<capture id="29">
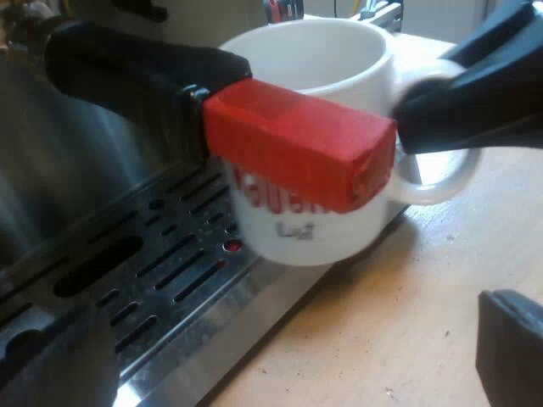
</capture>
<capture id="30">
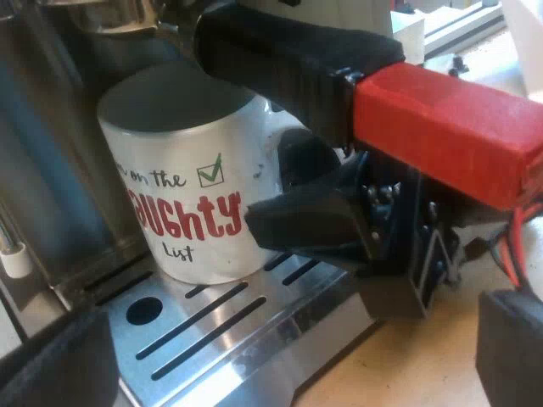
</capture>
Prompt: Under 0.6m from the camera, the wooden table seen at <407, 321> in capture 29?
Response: Yes.

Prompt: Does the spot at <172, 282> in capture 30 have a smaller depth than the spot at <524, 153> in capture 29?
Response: Yes.

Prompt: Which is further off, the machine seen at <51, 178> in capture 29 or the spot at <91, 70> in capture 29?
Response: machine seen at <51, 178> in capture 29

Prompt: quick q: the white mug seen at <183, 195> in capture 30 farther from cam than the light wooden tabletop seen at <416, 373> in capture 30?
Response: No.

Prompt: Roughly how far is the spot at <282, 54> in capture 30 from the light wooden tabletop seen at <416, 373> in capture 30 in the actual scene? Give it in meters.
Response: 0.20

